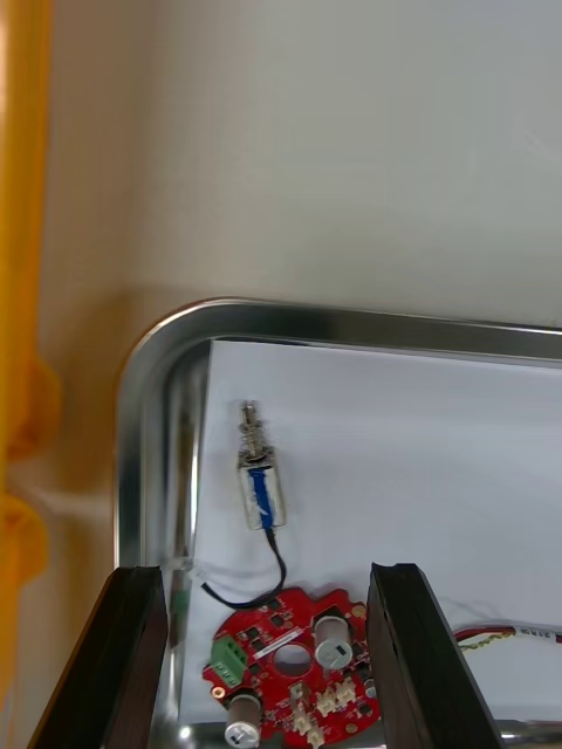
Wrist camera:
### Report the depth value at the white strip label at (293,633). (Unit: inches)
8.6 in.

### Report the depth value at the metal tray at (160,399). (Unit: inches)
6.3 in.

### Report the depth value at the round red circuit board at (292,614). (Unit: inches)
8.5 in.

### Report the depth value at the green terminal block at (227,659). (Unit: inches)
8.5 in.

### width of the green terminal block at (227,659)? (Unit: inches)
0.8 in.

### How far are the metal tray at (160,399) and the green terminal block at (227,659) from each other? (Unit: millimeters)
139 mm.

